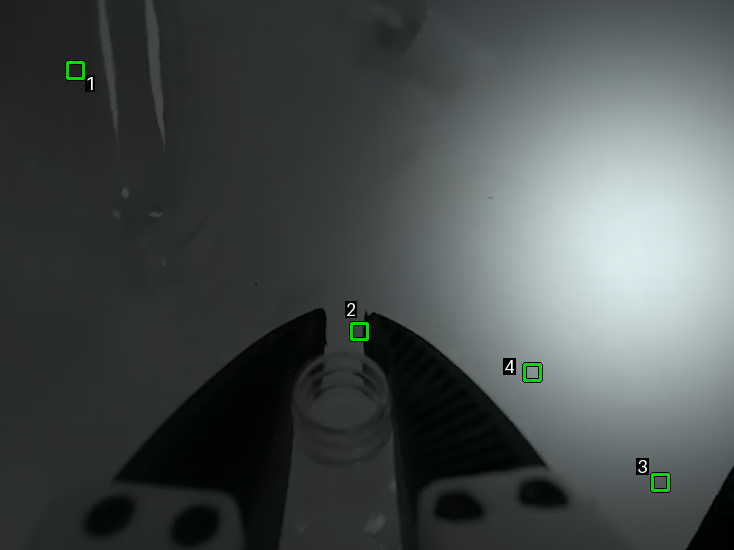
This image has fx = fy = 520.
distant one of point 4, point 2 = point 4
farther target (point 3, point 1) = point 3
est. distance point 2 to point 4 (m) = 0.104
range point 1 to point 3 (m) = 0.380
